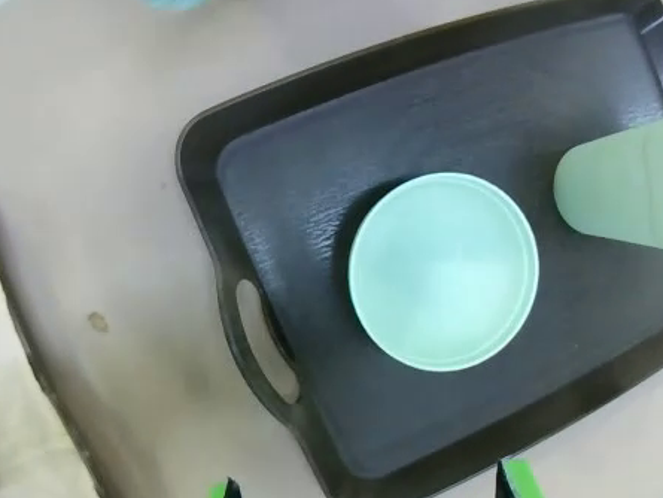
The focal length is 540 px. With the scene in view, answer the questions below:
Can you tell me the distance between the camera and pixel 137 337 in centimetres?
32.6

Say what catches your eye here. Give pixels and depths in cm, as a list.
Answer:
- bowl [443,270]: 33.0 cm

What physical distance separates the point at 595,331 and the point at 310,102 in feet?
0.822

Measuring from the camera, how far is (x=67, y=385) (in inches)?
12.41

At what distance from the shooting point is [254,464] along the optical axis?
0.350 meters

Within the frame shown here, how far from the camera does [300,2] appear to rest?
33.5cm

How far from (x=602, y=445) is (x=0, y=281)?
0.445 metres

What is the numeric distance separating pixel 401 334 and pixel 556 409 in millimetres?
132

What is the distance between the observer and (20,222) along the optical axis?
0.985 feet

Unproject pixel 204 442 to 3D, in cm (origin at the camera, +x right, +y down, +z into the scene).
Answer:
(-8.6, 12.9, 34.2)

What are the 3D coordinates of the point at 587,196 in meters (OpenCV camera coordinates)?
(0.154, -0.034, 0.300)

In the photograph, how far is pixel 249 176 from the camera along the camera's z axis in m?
0.323

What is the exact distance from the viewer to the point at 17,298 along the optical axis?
303mm

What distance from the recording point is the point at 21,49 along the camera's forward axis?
29.1 centimetres

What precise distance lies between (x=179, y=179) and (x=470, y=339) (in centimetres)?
20.2
